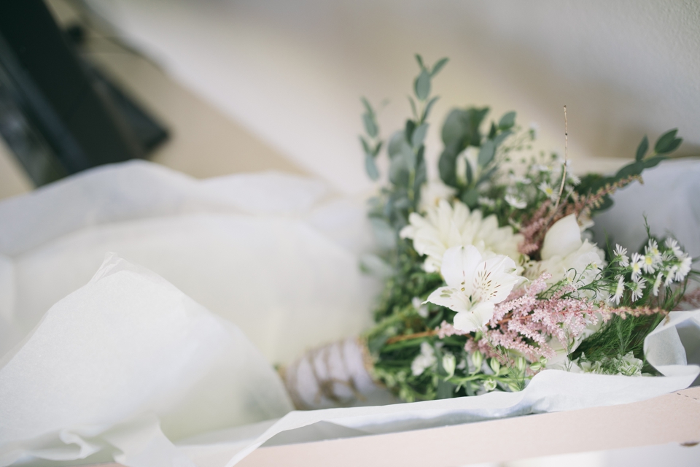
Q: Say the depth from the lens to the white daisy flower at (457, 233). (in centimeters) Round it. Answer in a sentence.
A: The range from the camera to the white daisy flower at (457, 233) is 34 centimeters.
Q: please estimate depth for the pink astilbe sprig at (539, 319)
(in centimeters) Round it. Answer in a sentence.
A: The pink astilbe sprig at (539, 319) has a depth from the camera of 30 centimeters.
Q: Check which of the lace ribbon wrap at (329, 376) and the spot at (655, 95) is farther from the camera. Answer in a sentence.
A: Between the lace ribbon wrap at (329, 376) and the spot at (655, 95), the object deeper in the scene is the lace ribbon wrap at (329, 376).
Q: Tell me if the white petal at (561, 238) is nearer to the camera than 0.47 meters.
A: Yep
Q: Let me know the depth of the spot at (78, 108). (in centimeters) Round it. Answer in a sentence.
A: Along the camera's viewing axis, the spot at (78, 108) is 61 centimeters out.
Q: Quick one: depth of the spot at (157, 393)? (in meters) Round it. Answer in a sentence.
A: Measured from the camera, the spot at (157, 393) is 0.39 meters away.
